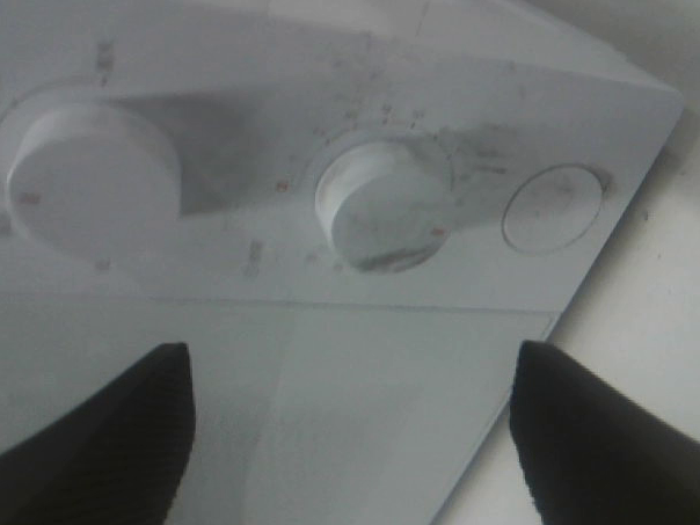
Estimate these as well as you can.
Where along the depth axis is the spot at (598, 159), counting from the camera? Around 182 millimeters.
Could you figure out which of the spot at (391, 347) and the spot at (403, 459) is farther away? The spot at (403, 459), I'd say.
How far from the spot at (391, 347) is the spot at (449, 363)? It comes to 29 millimeters.
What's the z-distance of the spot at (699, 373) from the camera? That's 190 millimeters.
